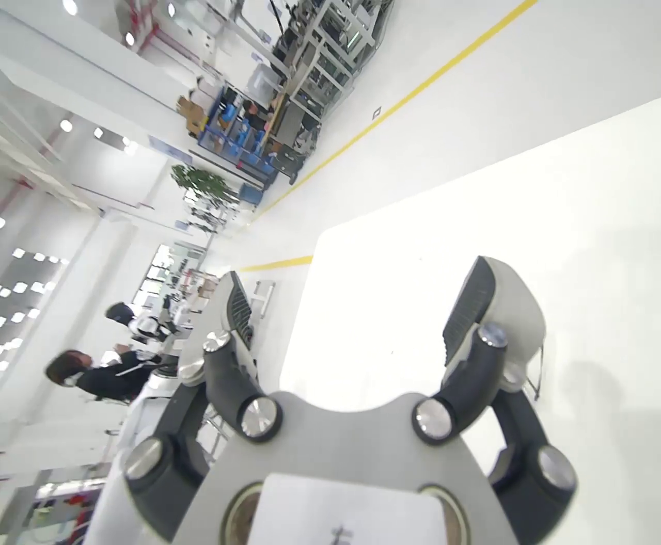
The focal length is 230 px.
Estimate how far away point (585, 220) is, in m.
0.31
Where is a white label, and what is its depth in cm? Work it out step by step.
Pixel: (297, 510)
Endpoints: (257, 509), (442, 509)
Size in pixels = 442 − 257 = 185 px
True size ≈ 3.4 cm
Depth = focal length × true size / size in pixels = 230 × 3.4 / 185 = 4.2 cm
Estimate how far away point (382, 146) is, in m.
2.15
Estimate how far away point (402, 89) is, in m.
2.20
